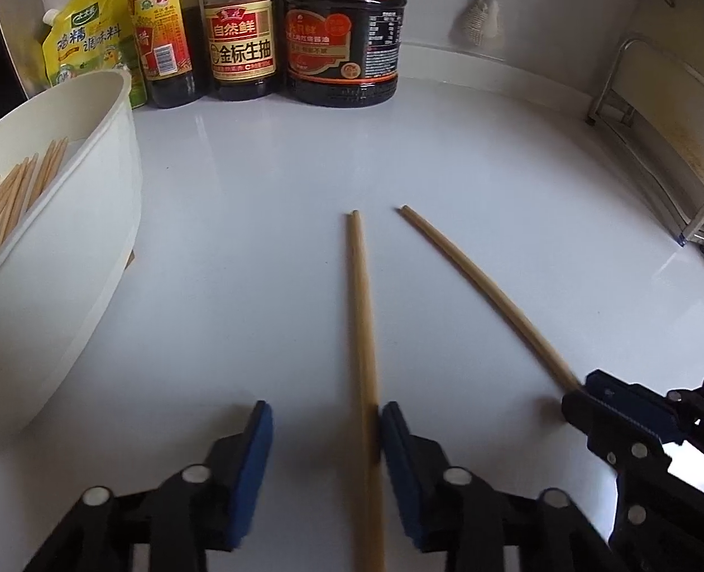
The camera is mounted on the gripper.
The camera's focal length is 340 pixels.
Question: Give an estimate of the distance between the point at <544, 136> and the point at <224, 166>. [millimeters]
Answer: Around 298 mm

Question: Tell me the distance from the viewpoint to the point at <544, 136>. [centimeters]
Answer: Around 28.4 cm

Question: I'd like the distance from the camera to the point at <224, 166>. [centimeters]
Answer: Around 20.9 cm

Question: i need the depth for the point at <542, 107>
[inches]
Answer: Around 13.3 in

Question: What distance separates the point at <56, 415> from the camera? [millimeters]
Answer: Around 106 mm

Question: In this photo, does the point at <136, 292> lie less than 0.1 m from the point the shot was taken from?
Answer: No

